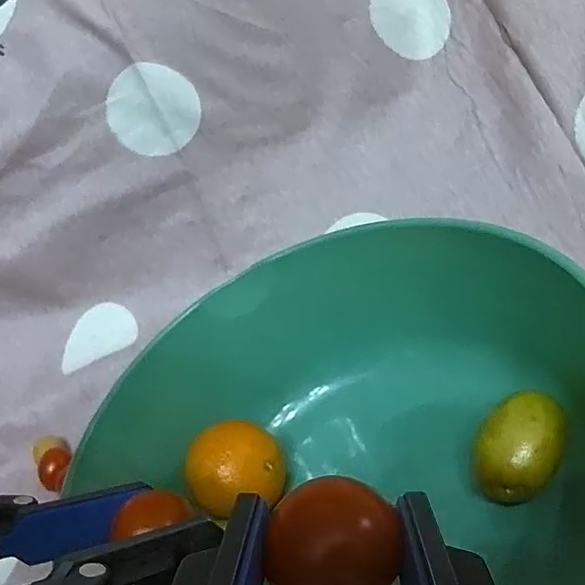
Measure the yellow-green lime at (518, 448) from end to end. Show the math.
Physical size ~ 4.2 cm
Edge pixels: (512, 504), (525, 391)
Size in the image = sqrt((525 - 512)**2 + (504 - 391)**2) = 114 px
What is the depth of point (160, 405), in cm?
23.4
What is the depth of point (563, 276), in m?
0.164
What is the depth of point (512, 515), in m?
0.192
